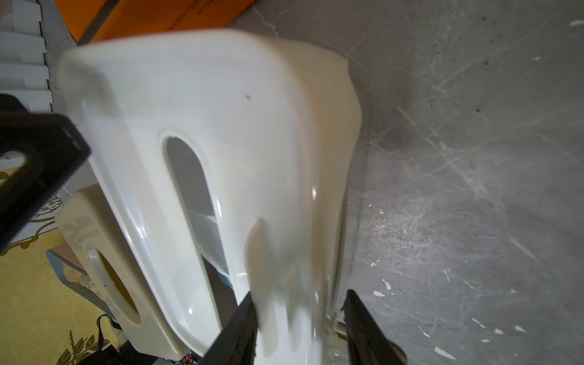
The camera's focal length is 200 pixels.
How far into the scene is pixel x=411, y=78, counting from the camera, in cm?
13.2
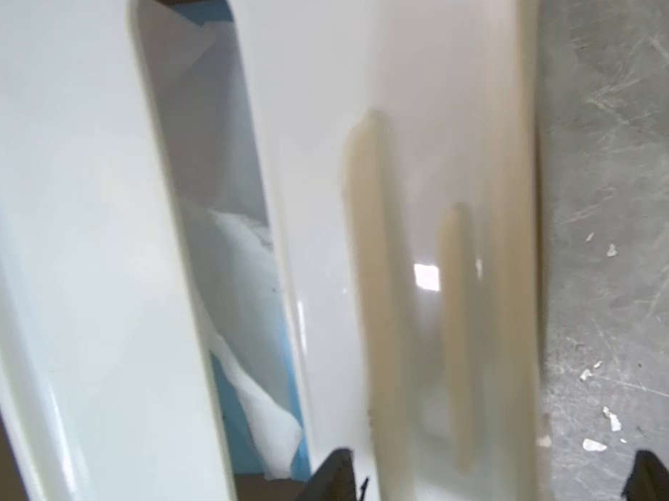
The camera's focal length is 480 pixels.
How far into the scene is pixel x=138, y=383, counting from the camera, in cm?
13.8
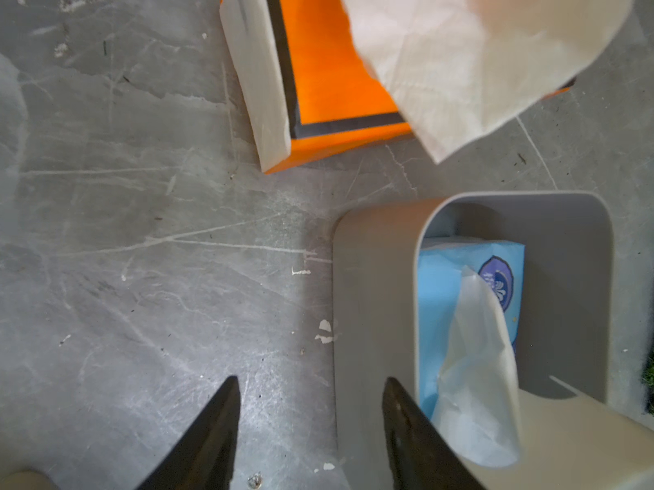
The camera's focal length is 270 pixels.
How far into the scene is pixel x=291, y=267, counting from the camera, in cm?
17.5
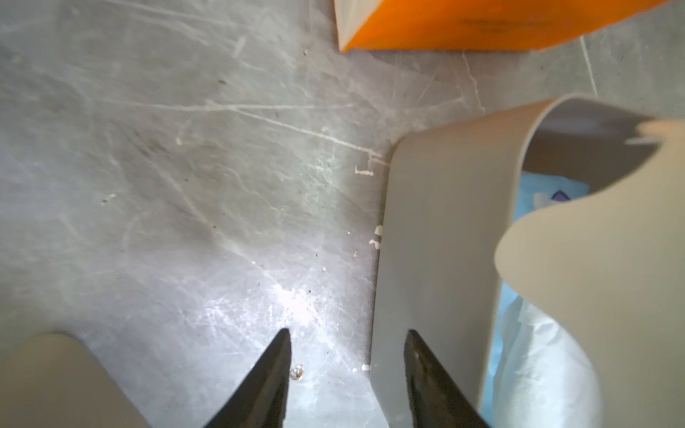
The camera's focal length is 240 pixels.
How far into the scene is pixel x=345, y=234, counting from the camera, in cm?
15.2
